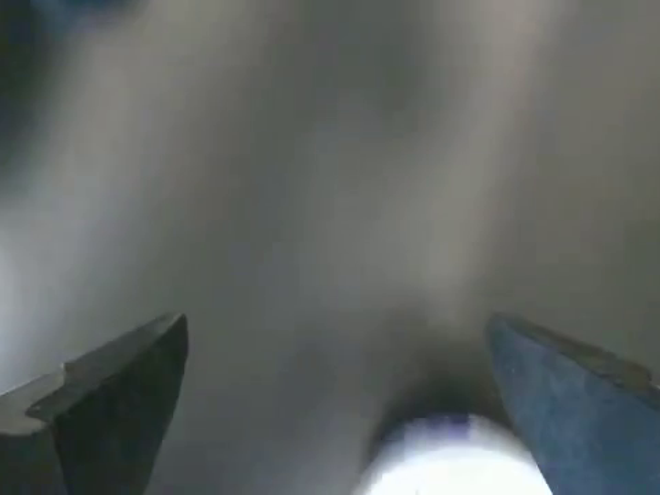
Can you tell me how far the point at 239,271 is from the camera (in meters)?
0.213

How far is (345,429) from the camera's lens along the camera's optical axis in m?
0.197

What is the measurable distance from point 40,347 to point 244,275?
118 millimetres

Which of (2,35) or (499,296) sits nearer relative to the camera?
(499,296)

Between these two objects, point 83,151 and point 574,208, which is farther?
point 83,151

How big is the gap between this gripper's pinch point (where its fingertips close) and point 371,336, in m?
0.095

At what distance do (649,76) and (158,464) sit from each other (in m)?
0.283

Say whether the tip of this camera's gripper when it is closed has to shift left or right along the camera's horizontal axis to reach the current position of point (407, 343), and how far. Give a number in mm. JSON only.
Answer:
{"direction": "right", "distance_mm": 32}

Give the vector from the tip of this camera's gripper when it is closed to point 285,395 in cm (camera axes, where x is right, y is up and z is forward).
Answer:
(-2.3, -4.7, 9.2)

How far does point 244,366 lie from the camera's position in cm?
20.6

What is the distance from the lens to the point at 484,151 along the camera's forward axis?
20.7 cm

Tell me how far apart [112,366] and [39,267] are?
19.8cm

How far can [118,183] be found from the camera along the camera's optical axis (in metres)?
0.230

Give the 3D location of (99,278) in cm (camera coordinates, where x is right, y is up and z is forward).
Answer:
(-12.0, -1.6, 22.3)

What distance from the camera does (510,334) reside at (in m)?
0.097

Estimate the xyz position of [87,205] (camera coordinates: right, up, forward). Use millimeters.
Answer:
(-131, 23, 230)

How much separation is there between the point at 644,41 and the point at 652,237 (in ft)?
0.286

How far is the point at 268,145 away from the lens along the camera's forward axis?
0.221 m

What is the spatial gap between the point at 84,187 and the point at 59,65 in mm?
78

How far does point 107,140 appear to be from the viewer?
0.234 meters

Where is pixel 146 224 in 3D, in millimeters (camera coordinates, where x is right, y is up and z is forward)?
(-95, 12, 224)

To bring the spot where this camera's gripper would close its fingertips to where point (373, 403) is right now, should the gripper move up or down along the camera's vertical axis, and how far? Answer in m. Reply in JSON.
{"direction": "down", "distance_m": 0.048}

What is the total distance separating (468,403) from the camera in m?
0.192

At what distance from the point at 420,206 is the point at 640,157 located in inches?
3.67
